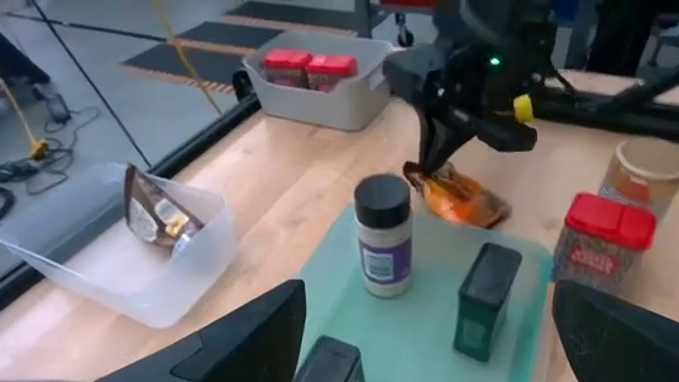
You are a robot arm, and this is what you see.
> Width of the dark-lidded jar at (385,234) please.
44 millimetres
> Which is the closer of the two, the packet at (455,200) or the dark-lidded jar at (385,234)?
the dark-lidded jar
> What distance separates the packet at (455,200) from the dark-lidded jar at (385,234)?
139 millimetres
